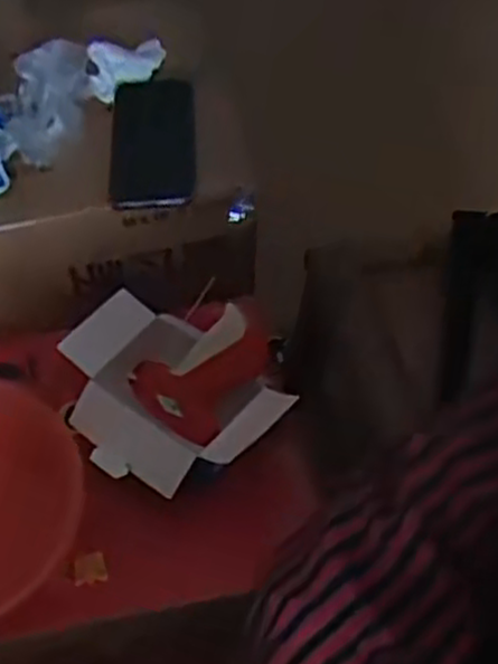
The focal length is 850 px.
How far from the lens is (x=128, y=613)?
712 mm

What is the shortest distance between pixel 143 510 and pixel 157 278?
0.23 metres

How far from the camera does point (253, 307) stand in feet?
2.84

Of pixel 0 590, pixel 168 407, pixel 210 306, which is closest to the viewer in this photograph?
pixel 0 590

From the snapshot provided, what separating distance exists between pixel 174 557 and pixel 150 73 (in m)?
0.46

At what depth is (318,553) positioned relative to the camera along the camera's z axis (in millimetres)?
400

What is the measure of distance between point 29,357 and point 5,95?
0.26 meters

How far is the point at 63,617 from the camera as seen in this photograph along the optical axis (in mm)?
694

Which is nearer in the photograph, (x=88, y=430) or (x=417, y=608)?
(x=417, y=608)

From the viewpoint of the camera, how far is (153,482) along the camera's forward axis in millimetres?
722

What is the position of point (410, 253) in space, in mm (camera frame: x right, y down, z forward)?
(151, -74, 822)

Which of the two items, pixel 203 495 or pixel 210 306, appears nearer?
pixel 203 495

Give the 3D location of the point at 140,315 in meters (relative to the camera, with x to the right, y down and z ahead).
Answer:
(-0.103, -0.015, 0.794)

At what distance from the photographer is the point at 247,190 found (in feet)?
2.58

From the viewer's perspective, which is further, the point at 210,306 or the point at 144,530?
the point at 210,306

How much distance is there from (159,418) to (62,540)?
0.454 ft

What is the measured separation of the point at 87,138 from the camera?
80.4cm

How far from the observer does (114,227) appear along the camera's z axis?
2.523ft

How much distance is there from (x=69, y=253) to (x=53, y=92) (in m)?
0.14

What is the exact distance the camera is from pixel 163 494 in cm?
71.9

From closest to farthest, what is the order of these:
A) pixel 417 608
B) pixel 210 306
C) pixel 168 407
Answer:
pixel 417 608
pixel 168 407
pixel 210 306

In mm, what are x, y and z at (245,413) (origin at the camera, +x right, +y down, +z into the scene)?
(-3, 69, 722)
